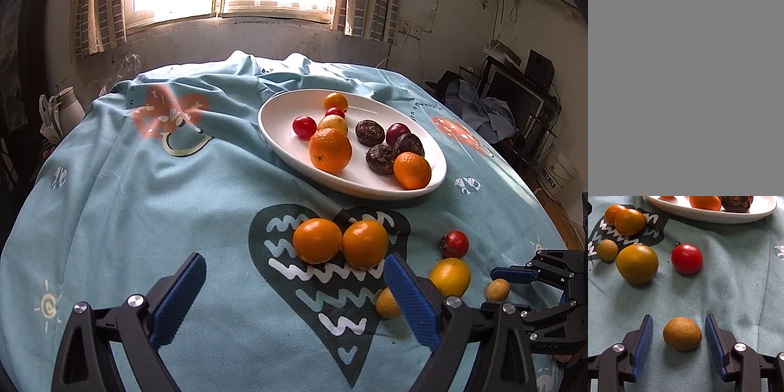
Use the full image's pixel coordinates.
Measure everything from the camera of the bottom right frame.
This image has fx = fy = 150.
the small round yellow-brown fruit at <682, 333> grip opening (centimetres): 2.8
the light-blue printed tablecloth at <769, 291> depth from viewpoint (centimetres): 13.5
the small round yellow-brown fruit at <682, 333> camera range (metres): 0.102
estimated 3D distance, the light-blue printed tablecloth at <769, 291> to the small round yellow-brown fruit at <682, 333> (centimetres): 9.7
